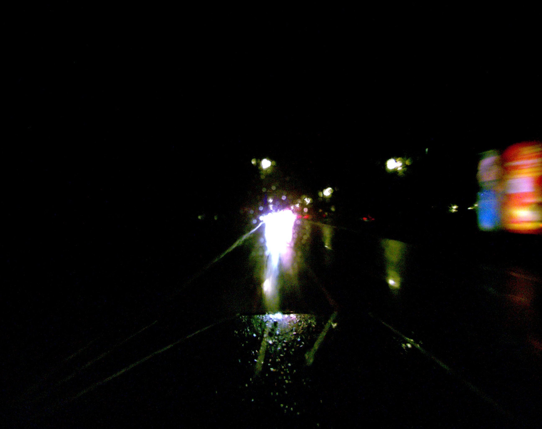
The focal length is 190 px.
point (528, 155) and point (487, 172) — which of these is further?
point (487, 172)

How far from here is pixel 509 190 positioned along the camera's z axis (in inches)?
282

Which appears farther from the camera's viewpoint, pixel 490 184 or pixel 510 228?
pixel 490 184

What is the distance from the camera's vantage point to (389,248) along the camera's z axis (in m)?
9.10

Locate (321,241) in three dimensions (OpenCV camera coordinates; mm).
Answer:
(3017, 1517, 11666)

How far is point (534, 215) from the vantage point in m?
6.85

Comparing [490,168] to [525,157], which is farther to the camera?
[490,168]

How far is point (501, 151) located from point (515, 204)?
6.80ft

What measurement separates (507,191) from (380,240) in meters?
5.31

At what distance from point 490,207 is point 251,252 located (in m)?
10.0

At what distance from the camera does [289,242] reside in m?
11.6

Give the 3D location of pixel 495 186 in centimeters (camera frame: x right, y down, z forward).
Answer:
(884, -120, 752)

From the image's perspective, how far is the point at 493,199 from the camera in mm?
7611

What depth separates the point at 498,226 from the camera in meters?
7.41

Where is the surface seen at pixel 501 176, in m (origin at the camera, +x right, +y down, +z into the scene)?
(8.79, -1.52, 7.30)

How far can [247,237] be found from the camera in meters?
14.2

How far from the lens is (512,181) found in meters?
7.12

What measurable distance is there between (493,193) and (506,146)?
176cm

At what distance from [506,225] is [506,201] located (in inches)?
35.9

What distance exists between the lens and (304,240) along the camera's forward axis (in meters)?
12.1

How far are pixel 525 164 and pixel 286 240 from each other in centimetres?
1053
